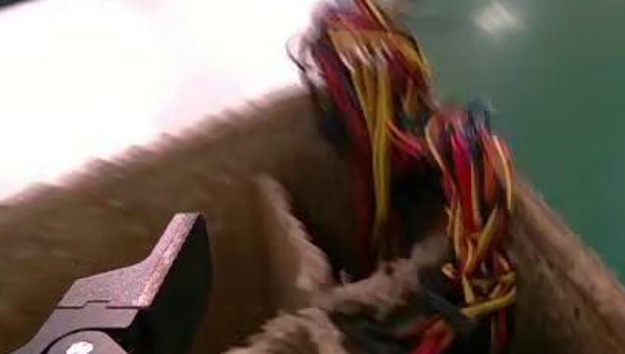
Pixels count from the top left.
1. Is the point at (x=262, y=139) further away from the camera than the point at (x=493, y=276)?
yes
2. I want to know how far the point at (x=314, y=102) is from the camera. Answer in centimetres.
34.6 cm
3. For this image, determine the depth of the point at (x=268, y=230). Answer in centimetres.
36.3 cm
